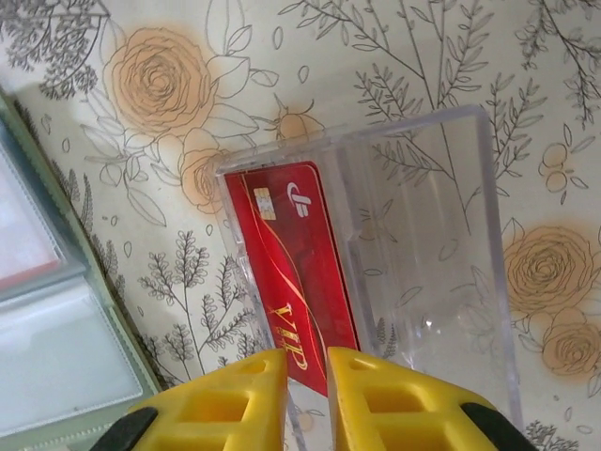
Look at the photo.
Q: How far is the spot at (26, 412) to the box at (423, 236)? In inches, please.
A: 8 in.
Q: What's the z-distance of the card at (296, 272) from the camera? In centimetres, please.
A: 12 cm.
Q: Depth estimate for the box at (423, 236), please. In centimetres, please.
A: 15 cm.
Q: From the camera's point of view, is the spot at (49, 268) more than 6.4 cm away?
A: Yes.
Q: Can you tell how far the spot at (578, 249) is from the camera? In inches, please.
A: 6 in.
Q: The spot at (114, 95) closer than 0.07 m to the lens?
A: No.
